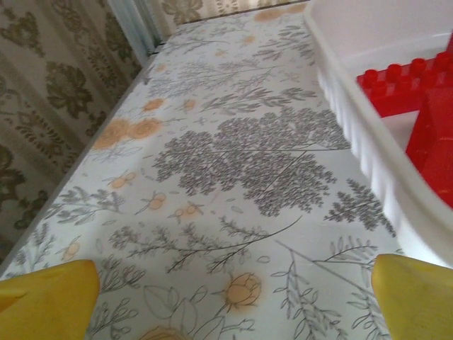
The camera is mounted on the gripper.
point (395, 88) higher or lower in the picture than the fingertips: Higher.
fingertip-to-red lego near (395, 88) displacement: Right: 11.3 centimeters / up: 4.0 centimeters / forward: 12.6 centimeters.
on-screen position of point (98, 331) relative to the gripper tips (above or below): Below.
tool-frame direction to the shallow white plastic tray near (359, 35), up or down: Up.
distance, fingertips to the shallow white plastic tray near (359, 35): 23.5 centimeters.
